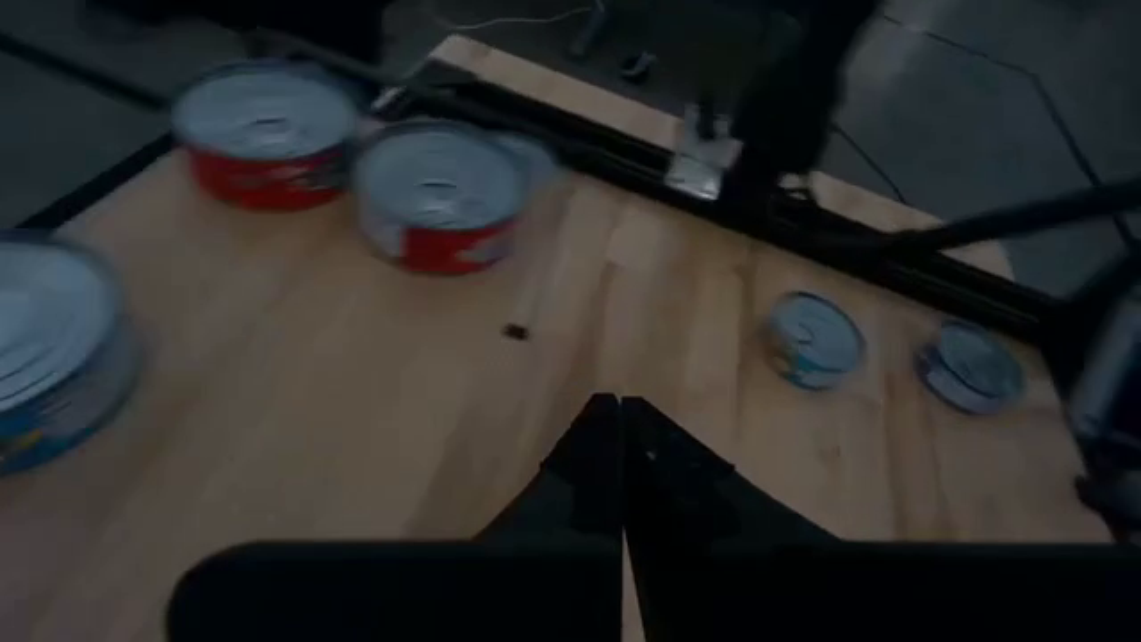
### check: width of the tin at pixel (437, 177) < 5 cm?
No.

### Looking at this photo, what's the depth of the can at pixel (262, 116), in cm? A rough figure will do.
28 cm.

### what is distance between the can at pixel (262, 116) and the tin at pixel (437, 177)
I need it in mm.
90 mm.

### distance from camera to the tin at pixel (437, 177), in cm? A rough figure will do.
28 cm.

